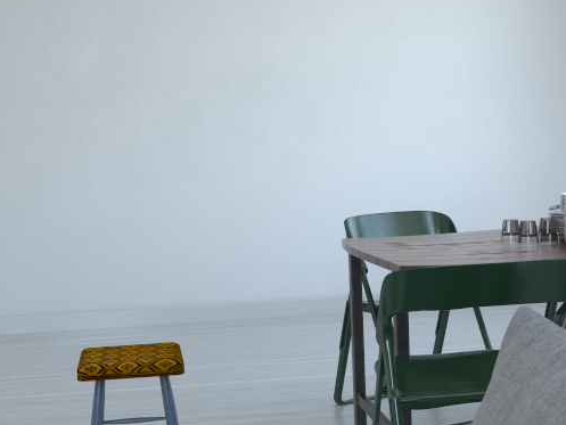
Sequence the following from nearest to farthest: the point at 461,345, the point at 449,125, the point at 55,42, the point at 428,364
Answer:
the point at 428,364, the point at 461,345, the point at 55,42, the point at 449,125

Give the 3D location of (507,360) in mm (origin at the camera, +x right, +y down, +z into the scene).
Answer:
(476, 315, 2164)

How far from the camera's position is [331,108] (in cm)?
797

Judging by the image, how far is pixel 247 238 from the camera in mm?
7937

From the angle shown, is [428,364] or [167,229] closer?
[428,364]

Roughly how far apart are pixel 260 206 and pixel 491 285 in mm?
4876

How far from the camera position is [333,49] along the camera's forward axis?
794cm

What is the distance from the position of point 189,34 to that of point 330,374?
3097 mm

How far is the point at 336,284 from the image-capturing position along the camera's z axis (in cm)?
806

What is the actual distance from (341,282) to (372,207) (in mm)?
641

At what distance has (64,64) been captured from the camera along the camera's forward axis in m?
7.64

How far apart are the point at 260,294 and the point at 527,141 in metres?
2.47

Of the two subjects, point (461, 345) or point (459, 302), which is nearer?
point (459, 302)

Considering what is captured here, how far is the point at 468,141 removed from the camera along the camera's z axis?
321 inches

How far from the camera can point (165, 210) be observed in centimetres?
783

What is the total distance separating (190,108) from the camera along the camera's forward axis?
7806 mm

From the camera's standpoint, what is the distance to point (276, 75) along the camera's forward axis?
310 inches

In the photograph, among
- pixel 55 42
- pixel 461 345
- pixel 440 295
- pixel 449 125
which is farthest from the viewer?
pixel 449 125

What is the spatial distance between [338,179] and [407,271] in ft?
16.1

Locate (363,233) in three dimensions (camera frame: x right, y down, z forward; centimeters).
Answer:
(41, 11, 519)

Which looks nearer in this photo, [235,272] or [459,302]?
[459,302]

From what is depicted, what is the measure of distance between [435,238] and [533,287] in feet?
4.70

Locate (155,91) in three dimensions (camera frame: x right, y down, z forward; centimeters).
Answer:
(-98, -93, 775)
